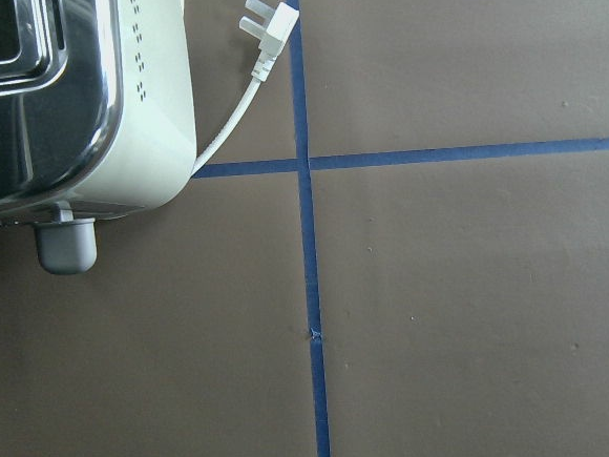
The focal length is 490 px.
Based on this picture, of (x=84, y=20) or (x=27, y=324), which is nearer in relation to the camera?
(x=84, y=20)

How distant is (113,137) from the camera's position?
0.196 metres

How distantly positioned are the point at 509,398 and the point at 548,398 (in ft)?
0.103

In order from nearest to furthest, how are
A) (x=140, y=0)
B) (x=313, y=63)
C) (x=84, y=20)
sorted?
(x=84, y=20) < (x=140, y=0) < (x=313, y=63)

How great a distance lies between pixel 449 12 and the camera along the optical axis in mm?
370

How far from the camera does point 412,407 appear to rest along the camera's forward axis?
383mm

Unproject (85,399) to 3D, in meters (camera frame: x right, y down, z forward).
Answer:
(-0.168, 0.132, 0.378)

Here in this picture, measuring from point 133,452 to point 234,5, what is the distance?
1.149 feet

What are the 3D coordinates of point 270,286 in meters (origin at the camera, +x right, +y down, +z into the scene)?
(-0.026, 0.045, 0.377)

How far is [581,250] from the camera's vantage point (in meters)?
0.380

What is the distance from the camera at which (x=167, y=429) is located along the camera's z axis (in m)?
0.380

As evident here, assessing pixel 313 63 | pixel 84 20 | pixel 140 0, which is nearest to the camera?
pixel 84 20

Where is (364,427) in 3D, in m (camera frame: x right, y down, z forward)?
(0.047, 0.156, 0.383)

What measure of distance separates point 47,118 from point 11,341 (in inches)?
10.26

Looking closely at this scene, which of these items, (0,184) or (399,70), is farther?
(399,70)

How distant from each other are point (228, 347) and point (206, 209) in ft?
0.352

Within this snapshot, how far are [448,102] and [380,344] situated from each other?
19.4 cm

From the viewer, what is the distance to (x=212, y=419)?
38.0 cm

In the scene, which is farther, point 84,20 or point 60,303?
point 60,303

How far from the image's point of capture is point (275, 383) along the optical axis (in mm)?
380

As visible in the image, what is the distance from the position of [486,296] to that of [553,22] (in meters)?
0.218

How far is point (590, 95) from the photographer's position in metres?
0.374

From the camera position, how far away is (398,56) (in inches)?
14.60
